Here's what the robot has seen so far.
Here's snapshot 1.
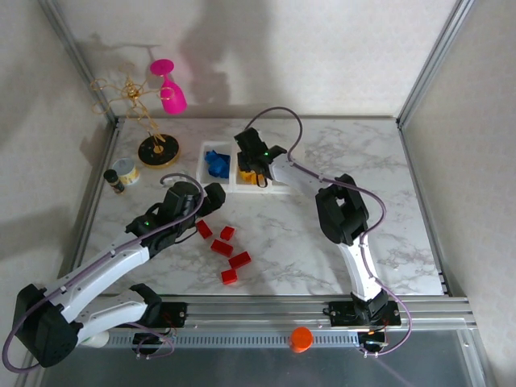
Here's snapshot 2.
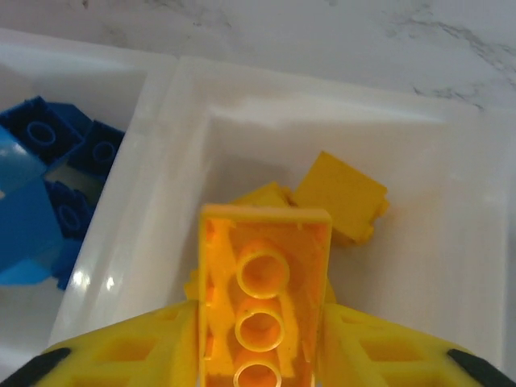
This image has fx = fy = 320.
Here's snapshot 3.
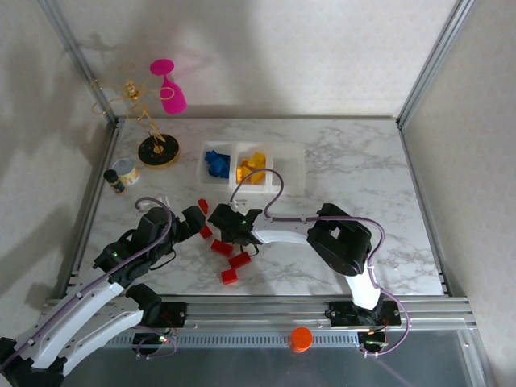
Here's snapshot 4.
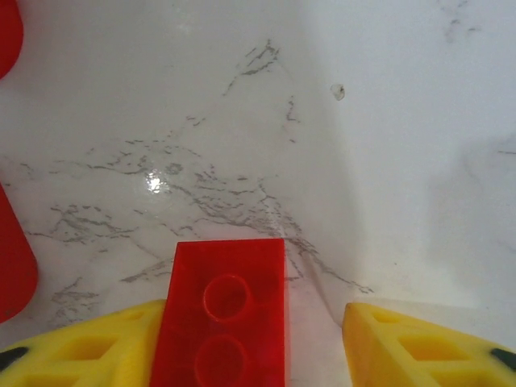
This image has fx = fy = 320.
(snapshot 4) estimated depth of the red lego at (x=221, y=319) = 7cm
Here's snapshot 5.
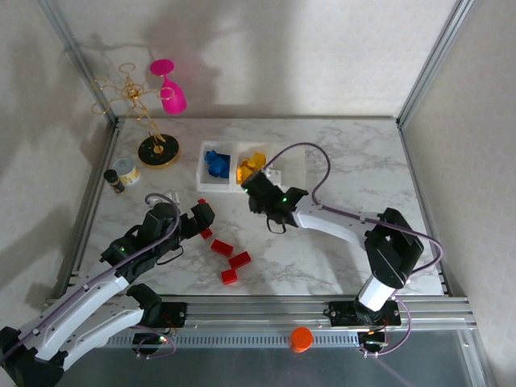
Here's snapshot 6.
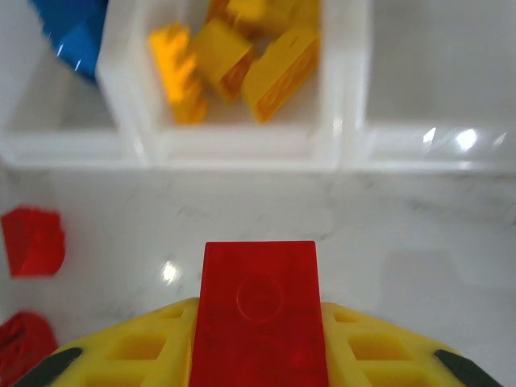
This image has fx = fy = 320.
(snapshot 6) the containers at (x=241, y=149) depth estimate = 19cm
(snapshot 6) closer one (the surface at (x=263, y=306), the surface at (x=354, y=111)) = The surface at (x=263, y=306)
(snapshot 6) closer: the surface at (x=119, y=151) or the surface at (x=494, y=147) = The surface at (x=494, y=147)
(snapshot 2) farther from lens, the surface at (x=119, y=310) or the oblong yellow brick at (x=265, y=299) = The surface at (x=119, y=310)
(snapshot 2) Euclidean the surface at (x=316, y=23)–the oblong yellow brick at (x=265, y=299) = 21cm
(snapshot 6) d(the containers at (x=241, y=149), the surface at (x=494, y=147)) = 13cm
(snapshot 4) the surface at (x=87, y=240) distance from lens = 11cm
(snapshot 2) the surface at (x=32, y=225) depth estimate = 13cm
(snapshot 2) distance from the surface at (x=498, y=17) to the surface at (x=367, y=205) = 18cm
